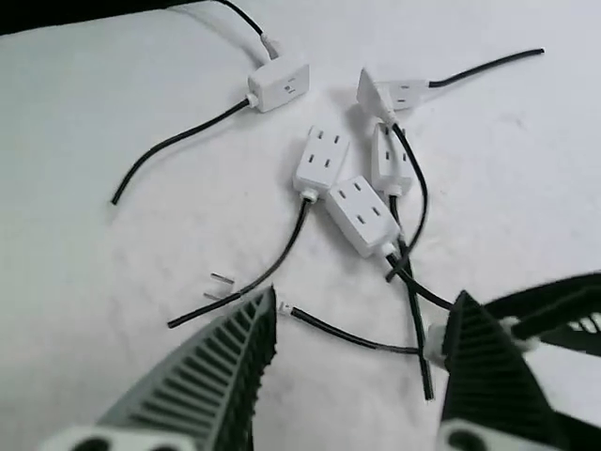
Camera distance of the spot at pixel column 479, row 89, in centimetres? 31.2
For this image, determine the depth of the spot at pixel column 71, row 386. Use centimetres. 22.1
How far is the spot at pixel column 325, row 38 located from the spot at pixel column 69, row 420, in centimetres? 29.7
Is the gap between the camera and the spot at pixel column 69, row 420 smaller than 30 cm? yes
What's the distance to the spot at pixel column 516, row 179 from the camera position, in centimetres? 28.1
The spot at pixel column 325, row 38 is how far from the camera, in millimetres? 327
